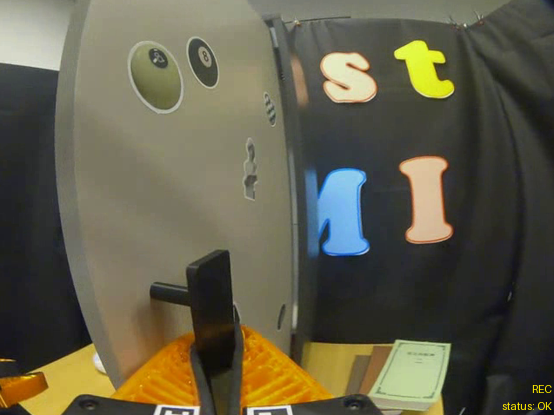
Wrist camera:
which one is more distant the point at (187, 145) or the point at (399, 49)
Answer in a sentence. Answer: Of the two, the point at (187, 145) and the point at (399, 49), the farther is the point at (399, 49).
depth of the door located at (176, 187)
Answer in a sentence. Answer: Relative to the camera, the door located at (176, 187) sits at a depth of 5 in.
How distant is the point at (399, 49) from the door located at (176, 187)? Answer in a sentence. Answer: A straight line from the door located at (176, 187) to the point at (399, 49) would be 43 in long.
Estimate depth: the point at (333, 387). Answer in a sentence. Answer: The range from the camera to the point at (333, 387) is 24 in.
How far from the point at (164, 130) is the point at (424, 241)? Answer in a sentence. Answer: Taking depth into account, the point at (424, 241) and the point at (164, 130) are 36 in apart.
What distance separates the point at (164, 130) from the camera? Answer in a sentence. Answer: The z-distance from the camera to the point at (164, 130) is 5 in.
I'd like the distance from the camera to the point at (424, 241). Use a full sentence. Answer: The distance from the camera to the point at (424, 241) comes out to 33 in.
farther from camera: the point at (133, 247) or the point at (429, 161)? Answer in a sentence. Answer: Seen from the camera, of the point at (133, 247) and the point at (429, 161) the further one is the point at (429, 161).
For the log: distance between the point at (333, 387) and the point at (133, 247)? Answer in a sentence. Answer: From the point at (333, 387) to the point at (133, 247) it is 31 in.
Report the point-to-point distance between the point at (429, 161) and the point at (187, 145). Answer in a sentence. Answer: Taking depth into account, the point at (429, 161) and the point at (187, 145) are 35 in apart.
